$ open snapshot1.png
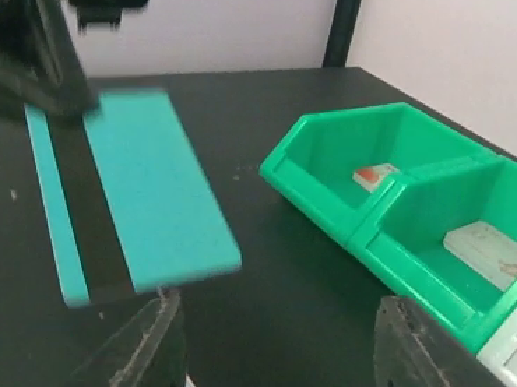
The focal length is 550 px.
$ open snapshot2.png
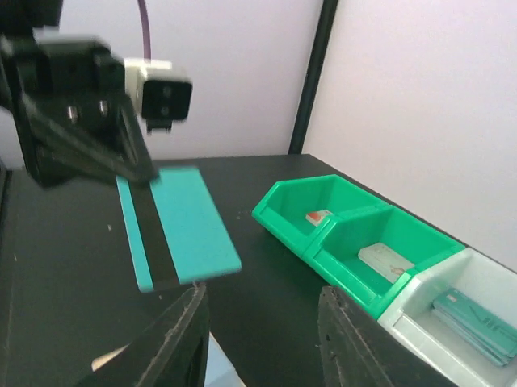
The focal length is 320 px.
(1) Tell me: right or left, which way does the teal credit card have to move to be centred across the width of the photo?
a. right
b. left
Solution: a.
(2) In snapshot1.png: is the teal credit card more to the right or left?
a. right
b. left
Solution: b.
